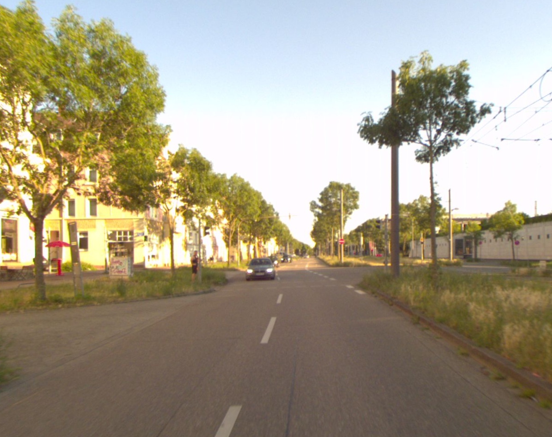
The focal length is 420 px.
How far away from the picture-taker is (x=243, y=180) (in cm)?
4272

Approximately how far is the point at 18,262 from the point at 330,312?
22.0m

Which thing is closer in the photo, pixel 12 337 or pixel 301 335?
pixel 301 335

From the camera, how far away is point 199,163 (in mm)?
24659

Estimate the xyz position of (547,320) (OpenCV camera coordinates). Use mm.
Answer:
(3870, 1429, 5611)

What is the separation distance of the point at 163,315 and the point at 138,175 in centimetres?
440

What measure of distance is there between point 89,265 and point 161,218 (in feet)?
33.8

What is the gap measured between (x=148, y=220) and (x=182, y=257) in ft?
39.2

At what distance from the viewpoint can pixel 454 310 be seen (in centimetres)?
809

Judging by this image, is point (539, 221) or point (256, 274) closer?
point (256, 274)

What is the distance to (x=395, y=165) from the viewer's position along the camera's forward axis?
16.3m

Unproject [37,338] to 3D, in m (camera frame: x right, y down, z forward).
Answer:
(-4.98, 2.54, 9.02)

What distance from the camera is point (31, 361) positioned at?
7.12 meters

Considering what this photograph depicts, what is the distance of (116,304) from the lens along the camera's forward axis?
1404 centimetres

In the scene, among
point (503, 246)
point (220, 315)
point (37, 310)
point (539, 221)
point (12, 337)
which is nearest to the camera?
point (12, 337)

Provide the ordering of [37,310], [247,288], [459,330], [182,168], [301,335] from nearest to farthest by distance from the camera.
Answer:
[459,330] < [301,335] < [37,310] < [247,288] < [182,168]

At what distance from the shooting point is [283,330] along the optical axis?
29.2ft

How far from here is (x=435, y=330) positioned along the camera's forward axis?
7395 millimetres

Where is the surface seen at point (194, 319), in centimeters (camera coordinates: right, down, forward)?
(-212, 270, 1116)

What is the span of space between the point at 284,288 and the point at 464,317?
43.6 ft

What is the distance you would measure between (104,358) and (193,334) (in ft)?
7.13

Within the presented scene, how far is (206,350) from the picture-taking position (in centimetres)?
744

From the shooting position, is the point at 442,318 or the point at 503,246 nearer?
the point at 442,318
